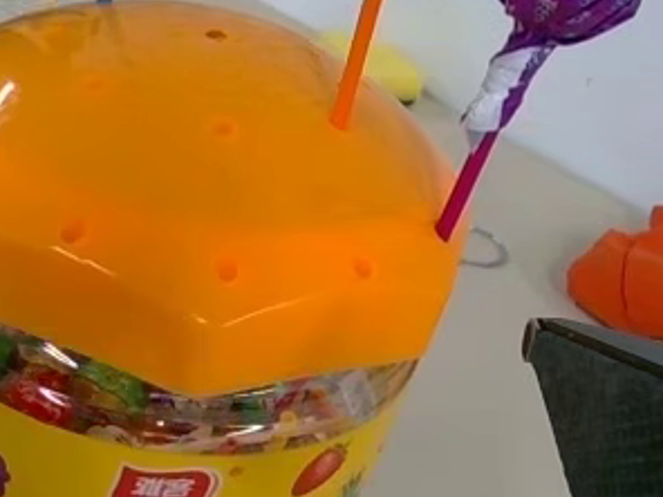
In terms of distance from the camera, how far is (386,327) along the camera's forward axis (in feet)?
0.609

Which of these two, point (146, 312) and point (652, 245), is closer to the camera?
point (146, 312)

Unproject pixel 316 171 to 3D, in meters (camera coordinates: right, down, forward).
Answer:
(-0.004, -0.016, 0.182)

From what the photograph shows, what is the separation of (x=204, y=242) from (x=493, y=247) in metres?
0.481

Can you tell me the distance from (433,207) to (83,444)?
90mm

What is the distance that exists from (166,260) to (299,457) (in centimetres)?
5.5

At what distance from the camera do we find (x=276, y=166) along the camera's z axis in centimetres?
17.8

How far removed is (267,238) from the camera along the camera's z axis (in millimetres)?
169

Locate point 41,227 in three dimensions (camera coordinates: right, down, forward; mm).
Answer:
(-55, -4, 162)

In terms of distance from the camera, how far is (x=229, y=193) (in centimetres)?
17.1

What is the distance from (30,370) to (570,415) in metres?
0.112

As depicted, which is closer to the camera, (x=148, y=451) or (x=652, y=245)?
(x=148, y=451)

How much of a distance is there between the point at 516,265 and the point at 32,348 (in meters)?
0.480

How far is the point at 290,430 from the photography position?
184mm

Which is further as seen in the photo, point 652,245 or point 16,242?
point 652,245

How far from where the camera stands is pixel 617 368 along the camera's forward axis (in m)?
0.089

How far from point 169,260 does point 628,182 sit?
638mm

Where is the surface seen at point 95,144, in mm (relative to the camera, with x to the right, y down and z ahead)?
(-47, -21, 173)

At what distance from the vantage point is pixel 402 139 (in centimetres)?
20.3

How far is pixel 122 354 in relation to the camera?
0.164 meters

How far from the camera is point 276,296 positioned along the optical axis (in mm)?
167
